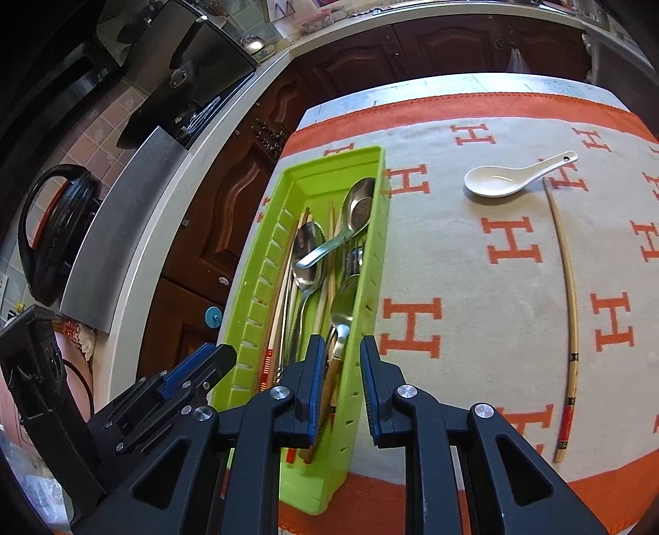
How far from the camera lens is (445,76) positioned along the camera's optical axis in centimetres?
30.7

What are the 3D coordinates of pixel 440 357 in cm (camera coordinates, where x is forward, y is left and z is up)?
(16.4, -7.0, -5.3)

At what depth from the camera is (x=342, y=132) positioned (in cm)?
32.7

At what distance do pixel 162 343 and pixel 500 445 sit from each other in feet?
1.289

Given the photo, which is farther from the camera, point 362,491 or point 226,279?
point 226,279

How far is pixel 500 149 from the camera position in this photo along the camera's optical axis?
205 mm

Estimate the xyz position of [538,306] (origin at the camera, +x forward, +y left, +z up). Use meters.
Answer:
(0.142, -0.145, -0.018)

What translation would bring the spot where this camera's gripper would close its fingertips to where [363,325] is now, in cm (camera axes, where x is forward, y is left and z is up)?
(3.5, -1.3, 0.8)

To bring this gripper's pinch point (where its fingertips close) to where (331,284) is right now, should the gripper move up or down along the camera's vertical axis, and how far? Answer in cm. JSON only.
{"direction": "up", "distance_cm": 3.5}

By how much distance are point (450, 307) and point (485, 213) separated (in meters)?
0.092

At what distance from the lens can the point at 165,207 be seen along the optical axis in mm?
289

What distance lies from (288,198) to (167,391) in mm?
220

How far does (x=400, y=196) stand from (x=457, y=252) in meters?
0.083

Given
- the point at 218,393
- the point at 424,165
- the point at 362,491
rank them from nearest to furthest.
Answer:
the point at 362,491, the point at 218,393, the point at 424,165

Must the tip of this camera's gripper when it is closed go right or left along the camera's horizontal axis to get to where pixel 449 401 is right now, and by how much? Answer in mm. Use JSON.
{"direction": "right", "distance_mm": 73}

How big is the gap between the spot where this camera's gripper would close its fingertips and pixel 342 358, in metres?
0.051

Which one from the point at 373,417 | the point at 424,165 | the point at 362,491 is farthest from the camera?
the point at 424,165

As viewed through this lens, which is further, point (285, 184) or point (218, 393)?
point (285, 184)

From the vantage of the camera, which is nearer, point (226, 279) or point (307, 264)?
point (307, 264)

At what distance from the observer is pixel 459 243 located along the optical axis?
0.625 feet

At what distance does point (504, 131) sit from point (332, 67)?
2.420ft

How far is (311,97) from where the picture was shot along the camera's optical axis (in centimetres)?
71.7

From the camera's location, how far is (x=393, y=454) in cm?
14.7

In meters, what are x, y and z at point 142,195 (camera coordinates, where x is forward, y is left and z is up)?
(0.295, 0.319, 0.140)

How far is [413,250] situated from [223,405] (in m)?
0.211

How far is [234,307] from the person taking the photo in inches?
8.00

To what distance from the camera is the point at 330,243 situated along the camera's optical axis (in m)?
0.207
